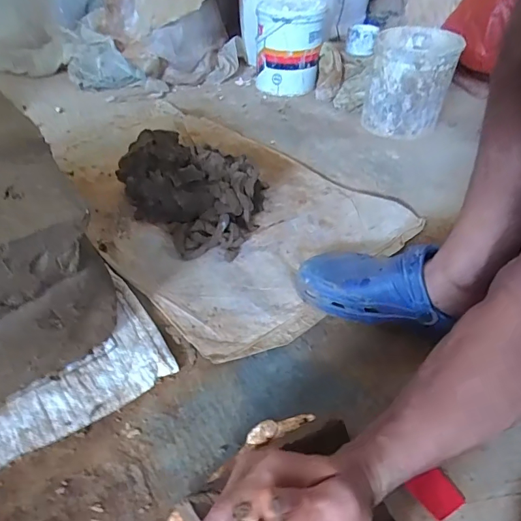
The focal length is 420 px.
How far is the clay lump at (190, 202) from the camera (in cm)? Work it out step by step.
Edge pixels: (115, 172), (255, 222)
True span ≈ 25.4 cm
Apparent span = √((255 − 115)² + (222 − 172)²) = 149 px
Distance from the camera = focal length × true span / apparent span = 420 × 25.4 / 149 = 71.6 cm
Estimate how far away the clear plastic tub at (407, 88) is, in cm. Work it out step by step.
Edge pixels: (423, 27), (401, 138)
True span ≈ 25.1 cm
Apparent span = √((423 − 401)² + (138 − 27)²) = 113 px
Distance from the camera = focal length × true span / apparent span = 420 × 25.1 / 113 = 93.3 cm
